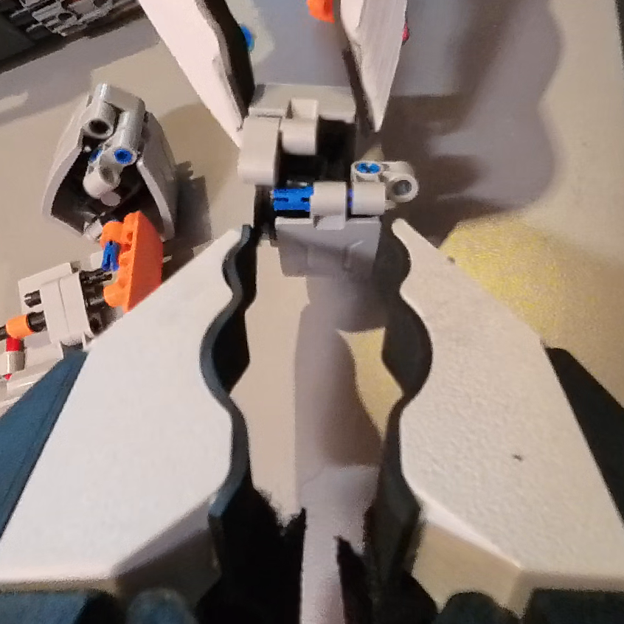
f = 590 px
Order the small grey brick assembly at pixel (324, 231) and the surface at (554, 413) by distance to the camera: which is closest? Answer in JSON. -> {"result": "surface at (554, 413)"}
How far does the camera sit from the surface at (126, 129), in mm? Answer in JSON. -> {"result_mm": 170}
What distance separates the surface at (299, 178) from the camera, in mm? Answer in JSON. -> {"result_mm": 139}
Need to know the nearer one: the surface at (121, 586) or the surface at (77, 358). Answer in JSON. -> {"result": "surface at (121, 586)"}
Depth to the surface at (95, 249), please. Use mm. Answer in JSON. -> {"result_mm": 218}
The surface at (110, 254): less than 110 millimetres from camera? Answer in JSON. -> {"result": false}
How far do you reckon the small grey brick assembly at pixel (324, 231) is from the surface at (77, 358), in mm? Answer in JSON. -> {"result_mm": 65}
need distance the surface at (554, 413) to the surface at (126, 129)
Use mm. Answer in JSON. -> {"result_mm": 141}
